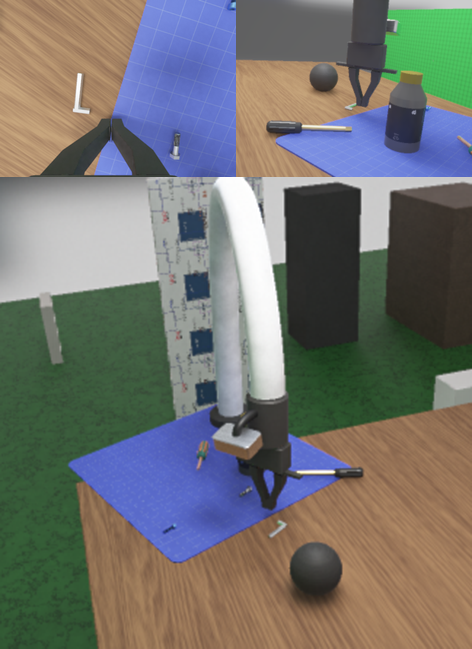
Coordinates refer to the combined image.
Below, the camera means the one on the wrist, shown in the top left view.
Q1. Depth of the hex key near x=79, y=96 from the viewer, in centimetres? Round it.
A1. 15 centimetres

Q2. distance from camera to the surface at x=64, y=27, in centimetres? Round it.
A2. 15 centimetres

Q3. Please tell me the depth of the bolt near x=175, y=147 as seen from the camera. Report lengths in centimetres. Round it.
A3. 16 centimetres

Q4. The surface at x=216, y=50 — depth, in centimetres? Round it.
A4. 15 centimetres

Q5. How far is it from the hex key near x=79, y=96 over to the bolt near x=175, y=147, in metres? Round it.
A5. 0.11 metres

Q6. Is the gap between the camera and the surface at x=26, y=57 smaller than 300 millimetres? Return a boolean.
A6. True

